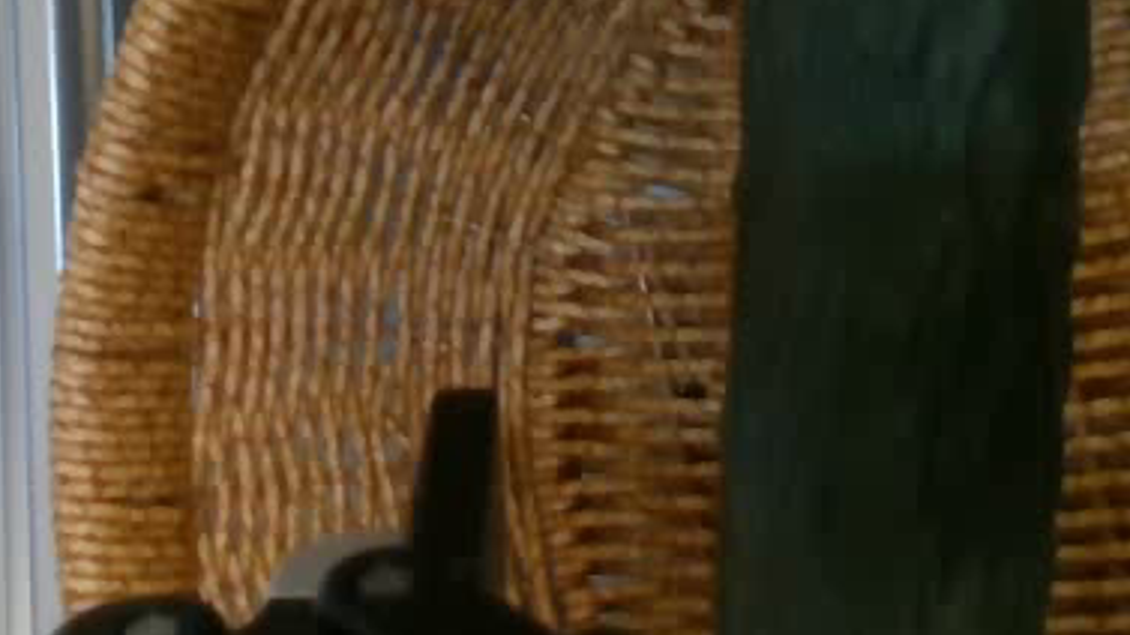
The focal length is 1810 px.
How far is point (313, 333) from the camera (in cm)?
28.3
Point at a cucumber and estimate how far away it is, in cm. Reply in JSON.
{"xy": [906, 64], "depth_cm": 19.1}
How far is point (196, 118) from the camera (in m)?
0.261
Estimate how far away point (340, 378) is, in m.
0.287
